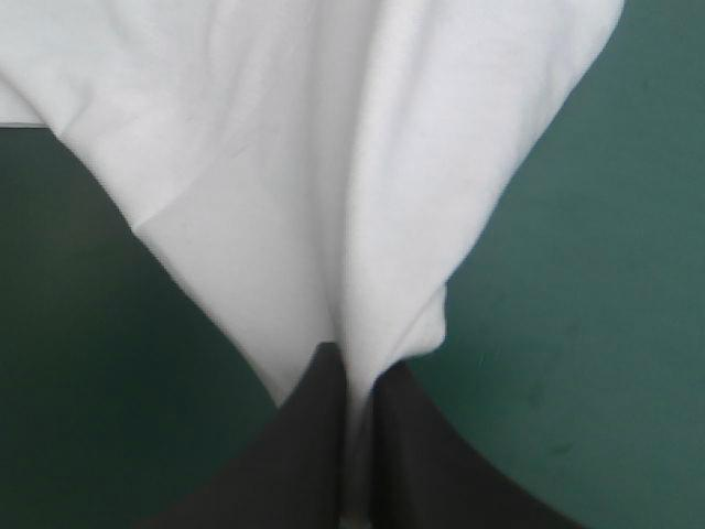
Input: Give me the depth of the spot at pixel (216, 218). (Unit: inches)
Output: Maybe 8.6 inches.
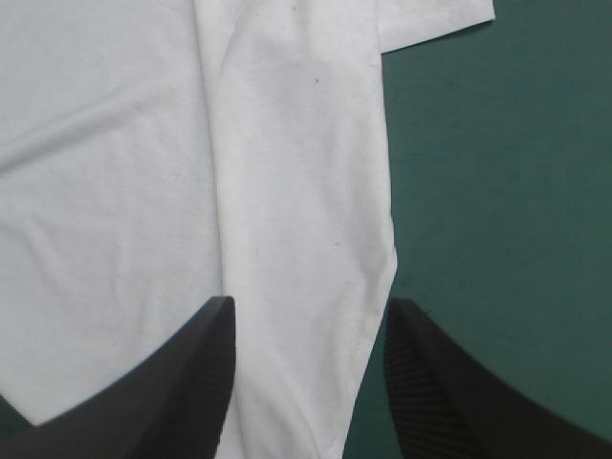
Input: Give me the depth of the spot at pixel (236, 240). (Unit: inches)
Output: Maybe 12.3 inches.
